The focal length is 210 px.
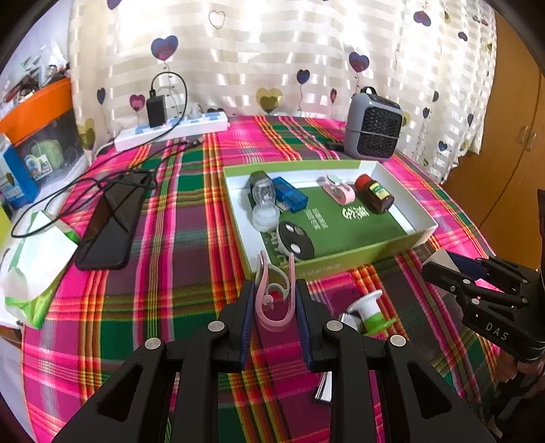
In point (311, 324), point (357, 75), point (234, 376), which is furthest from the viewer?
point (357, 75)

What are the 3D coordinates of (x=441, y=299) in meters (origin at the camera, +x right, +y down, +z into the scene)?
(0.196, 0.078, 0.174)

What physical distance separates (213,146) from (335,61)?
42.2cm

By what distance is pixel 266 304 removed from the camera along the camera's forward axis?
11.4 centimetres

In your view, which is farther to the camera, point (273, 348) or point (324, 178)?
point (324, 178)

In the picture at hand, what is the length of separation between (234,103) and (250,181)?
14.05 inches

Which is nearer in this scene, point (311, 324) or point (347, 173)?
point (311, 324)

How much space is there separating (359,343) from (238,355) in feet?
0.143

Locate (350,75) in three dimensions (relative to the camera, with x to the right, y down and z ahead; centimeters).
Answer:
(22.6, -44.9, 45.2)

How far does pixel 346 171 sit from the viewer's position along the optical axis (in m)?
0.290

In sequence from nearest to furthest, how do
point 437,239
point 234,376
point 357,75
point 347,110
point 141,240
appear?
point 234,376 → point 141,240 → point 437,239 → point 357,75 → point 347,110

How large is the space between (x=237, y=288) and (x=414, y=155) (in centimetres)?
86.5

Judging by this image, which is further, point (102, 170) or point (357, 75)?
point (357, 75)

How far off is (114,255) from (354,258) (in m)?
0.233

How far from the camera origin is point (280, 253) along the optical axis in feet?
0.651

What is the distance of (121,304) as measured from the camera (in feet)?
0.473

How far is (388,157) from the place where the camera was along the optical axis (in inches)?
13.98

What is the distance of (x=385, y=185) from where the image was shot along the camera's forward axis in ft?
0.944

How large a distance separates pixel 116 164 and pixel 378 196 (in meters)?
0.436

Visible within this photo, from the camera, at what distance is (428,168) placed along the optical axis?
0.760 m

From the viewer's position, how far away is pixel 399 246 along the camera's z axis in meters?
0.197

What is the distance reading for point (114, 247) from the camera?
0.569 ft

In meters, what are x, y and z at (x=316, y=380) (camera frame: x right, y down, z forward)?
(0.033, 0.110, 0.124)
